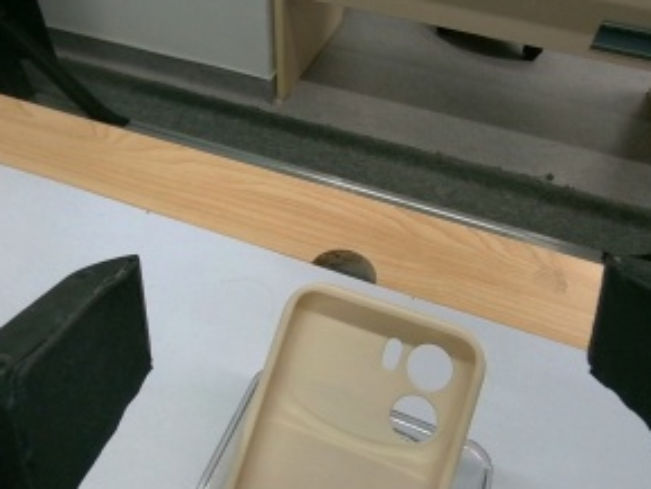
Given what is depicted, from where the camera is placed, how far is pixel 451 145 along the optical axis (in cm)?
145.8

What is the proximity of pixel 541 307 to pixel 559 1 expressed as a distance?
3.336 ft

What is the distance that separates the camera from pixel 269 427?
0.20 metres

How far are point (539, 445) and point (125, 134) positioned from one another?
1.364 feet

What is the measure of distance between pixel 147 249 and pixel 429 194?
3.507 feet

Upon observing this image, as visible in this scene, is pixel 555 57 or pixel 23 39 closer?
pixel 23 39

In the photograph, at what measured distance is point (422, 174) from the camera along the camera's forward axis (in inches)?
53.95

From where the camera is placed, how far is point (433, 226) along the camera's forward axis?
39.1 cm

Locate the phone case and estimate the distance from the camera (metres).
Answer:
(354, 422), 0.195 metres

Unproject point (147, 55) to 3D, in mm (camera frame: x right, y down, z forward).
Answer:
(-584, -620, 1592)

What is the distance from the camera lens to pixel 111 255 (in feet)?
1.09

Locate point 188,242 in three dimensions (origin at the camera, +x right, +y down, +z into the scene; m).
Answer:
(-0.097, -0.002, 0.343)

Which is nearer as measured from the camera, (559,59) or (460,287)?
(460,287)

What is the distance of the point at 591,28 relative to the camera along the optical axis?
3.624 feet

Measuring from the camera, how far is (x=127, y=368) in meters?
0.08

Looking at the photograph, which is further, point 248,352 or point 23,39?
point 23,39

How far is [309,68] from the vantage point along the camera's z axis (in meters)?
1.70

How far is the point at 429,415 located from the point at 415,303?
0.12 metres
